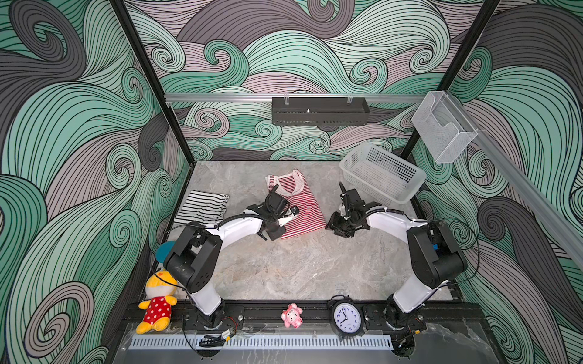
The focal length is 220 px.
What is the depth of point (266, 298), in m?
0.794
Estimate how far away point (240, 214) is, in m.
0.612
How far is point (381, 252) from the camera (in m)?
0.902
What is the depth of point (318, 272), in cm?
85.3
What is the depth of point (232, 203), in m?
1.065
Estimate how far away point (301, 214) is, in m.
0.991
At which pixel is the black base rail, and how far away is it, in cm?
(236, 316), 74.7 cm
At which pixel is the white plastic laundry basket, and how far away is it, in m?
(385, 174), 1.167 m
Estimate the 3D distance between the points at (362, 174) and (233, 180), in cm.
68.0
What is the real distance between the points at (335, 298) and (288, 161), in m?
0.714
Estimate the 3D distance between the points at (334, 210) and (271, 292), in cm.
45.0
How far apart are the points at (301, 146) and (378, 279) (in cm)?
72.3
